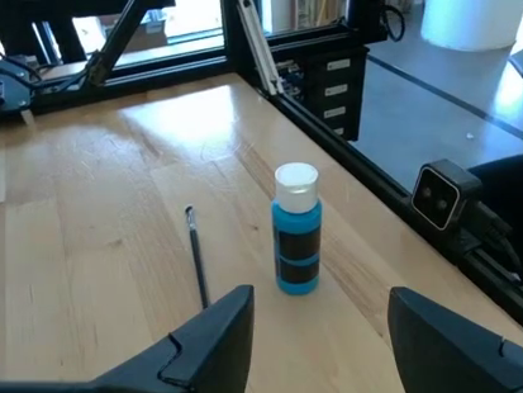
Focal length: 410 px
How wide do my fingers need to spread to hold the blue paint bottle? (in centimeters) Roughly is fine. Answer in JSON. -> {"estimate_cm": 3}
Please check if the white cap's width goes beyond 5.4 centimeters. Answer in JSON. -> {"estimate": false}
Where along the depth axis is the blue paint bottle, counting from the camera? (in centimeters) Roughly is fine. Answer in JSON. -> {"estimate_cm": 26}
